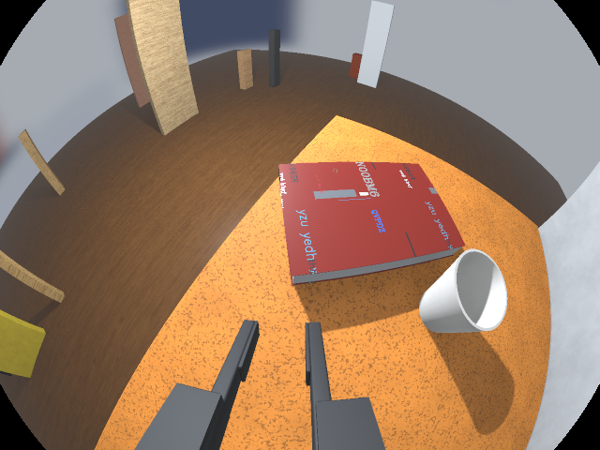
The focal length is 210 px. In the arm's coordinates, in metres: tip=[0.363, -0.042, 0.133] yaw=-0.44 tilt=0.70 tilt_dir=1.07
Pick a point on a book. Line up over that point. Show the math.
Book: pixel (361, 219)
Going straight down, the gripper lands at: (285, 338)
Offset right in the image ~ 0.085 m
Offset up in the image ~ 0.131 m
Image right, in the arm's axes = (cos(yaw), sin(yaw)) = (cos(-0.44), sin(-0.44)) = (0.905, -0.426)
Image up, in the arm's axes = (-sin(yaw), cos(yaw)) = (0.426, 0.905)
Move = offset right * image right + offset up * image up = 0.085 * (0.905, -0.426) + 0.131 * (0.426, 0.905) = (0.133, 0.082) m
New position = tip + move = (0.363, -0.042) + (0.133, 0.082) = (0.496, 0.040) m
Distance to move = sqrt(0.133**2 + 0.082**2) = 0.156 m
Lined up before moving (within 0.02 m)? 0.156 >= 0.02, so no
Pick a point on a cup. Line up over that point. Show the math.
Cup: pixel (473, 294)
Going straight down, the gripper lands at: (285, 338)
Offset right in the image ~ 0.223 m
Offset up in the image ~ 0.023 m
Image right, in the arm's axes = (cos(yaw), sin(yaw)) = (cos(-0.44), sin(-0.44)) = (0.905, -0.426)
Image up, in the arm's axes = (-sin(yaw), cos(yaw)) = (0.426, 0.905)
Move = offset right * image right + offset up * image up = 0.223 * (0.905, -0.426) + 0.023 * (0.426, 0.905) = (0.212, -0.074) m
New position = tip + move = (0.363, -0.042) + (0.212, -0.074) = (0.575, -0.116) m
Distance to move = sqrt(0.212**2 + (-0.074)**2) = 0.225 m
Lined up before moving (within 0.02 m)? 0.225 >= 0.02, so no
